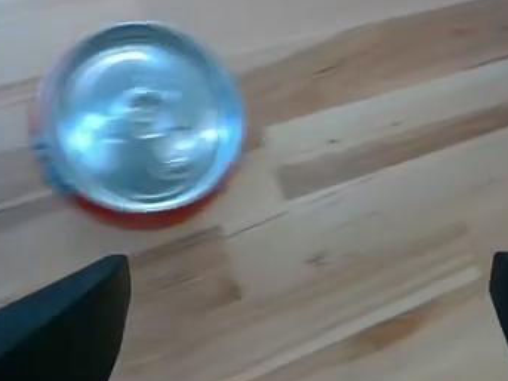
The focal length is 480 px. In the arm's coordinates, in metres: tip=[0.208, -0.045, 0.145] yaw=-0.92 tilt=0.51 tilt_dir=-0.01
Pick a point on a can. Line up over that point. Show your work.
Can: at (138, 119)
Going straight down, the gripper lands at: (194, 243)
Gap right in the picture ≈ -0.036 m
Gap up in the picture ≈ 0.043 m
Picture right, in the arm's axes = (cos(yaw), sin(yaw)) = (cos(-0.92), sin(-0.92)) = (0.606, -0.796)
Picture up, in the arm's axes = (-sin(yaw), cos(yaw)) = (0.796, 0.606)
Move = gap right * picture right + gap up * picture up = -0.036 * (0.606, -0.796) + 0.043 * (0.796, 0.606) = (0.012, 0.055) m
Goal = tip + move = (0.208, -0.045) + (0.012, 0.055) = (0.220, 0.010) m
Length of the move = sqrt(0.012^2 + 0.055^2) = 0.056 m
Lined up already (within 0.02 m)? 0.056 >= 0.02, so no
